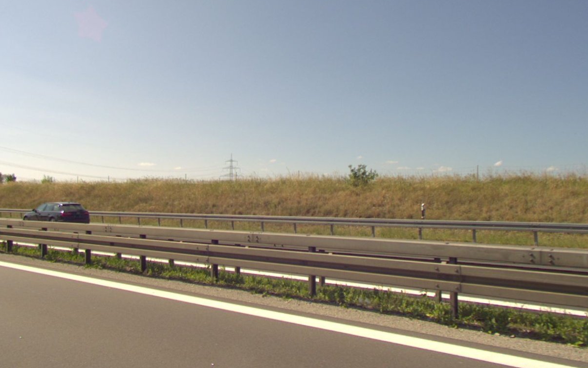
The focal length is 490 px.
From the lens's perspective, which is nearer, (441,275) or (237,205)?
(441,275)

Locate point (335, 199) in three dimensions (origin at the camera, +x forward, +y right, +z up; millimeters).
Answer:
(27459, 2194, -851)

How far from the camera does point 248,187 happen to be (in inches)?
1330

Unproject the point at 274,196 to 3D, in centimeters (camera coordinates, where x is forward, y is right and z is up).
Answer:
(3022, -127, -79)

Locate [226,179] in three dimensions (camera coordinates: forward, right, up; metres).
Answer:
(35.21, -4.96, 0.34)

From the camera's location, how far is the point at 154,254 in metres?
8.77

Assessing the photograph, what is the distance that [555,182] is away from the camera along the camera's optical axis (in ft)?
76.9

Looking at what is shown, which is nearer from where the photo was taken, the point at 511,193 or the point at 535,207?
the point at 535,207

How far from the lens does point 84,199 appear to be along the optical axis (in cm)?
4099

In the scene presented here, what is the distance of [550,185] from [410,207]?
19.2 ft

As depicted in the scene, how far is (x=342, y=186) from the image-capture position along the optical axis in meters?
28.3

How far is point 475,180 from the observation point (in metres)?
27.5

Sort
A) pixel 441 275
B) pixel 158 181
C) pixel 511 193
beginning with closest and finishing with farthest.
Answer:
pixel 441 275 → pixel 511 193 → pixel 158 181

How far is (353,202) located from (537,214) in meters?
8.46

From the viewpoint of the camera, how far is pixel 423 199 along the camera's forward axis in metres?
24.6

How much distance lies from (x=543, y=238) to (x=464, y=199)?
200 inches

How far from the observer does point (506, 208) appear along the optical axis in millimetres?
22119

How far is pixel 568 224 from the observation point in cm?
1736

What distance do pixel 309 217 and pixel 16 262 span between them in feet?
56.6

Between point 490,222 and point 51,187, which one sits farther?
point 51,187

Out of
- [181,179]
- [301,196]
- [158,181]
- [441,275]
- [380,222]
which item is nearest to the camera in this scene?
[441,275]

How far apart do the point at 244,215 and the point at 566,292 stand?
24.4 m

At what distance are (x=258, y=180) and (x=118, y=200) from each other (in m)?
11.7
